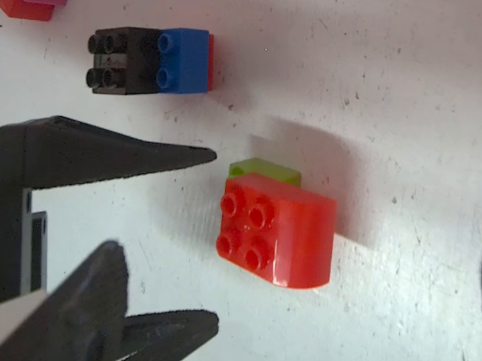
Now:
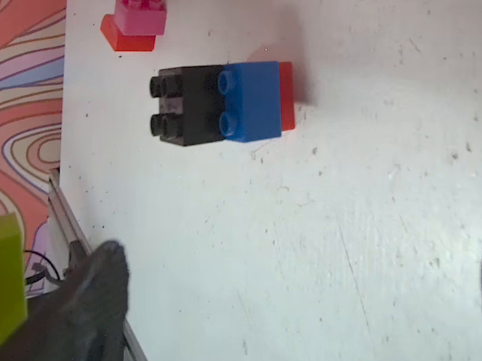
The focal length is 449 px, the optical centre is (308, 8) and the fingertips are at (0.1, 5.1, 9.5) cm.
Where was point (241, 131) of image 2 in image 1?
[176, 85]
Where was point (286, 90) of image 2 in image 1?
[211, 55]
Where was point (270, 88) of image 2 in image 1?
[201, 52]
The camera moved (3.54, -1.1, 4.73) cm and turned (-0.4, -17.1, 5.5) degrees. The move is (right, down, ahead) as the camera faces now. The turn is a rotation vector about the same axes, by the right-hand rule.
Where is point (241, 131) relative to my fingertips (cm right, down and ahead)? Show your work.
Match in image 1: (176, 85)
Lens distortion: small
With the camera's turn undone = (176, 85) rotated by (0.4, 17.1, -5.5) degrees = (321, 84)
Parallax in x = 321 - 241 = 80 px
Pixels from centre = 321 - 308 = 13 px
Depth = (focal length · move right - pixels from centre · move ahead) / parallax = (449 · 3.54 - 13 · 4.73) / 80 = (1589.46 - 61.49) / 80 = 1527.97 / 80 = 19.1 cm
Right of the camera ≈ -2.8 cm
Down from the camera ≈ 4.9 cm
From the fingertips = (right, down, depth) - fingertips = (-2.8, 4.9, 19.1) - (0.1, 5.1, 9.5) = (-2.9, -0.2, 9.6) cm
Between the fingers? no
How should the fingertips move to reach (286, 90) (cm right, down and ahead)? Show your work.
Match in image 1: (211, 55)
Lens distortion: small
With the camera's turn undone = (211, 55) rotated by (0.4, 17.1, -5.5) degrees = (351, 54)
Parallax in x = 351 - 286 = 65 px
Pixels from centre = 351 - 308 = 43 px
Depth = (focal length · move right - pixels from centre · move ahead) / parallax = (449 · 3.54 - 43 · 4.73) / 65 = (1589.46 - 203.39) / 65 = 1386.07 / 65 = 21.3 cm
Right of the camera ≈ -1.1 cm
Down from the camera ≈ 3.6 cm
From the fingertips = (right, down, depth) - fingertips = (-1.1, 3.6, 21.3) - (0.1, 5.1, 9.5) = (-1.2, -1.5, 11.8) cm
Between the fingers? no
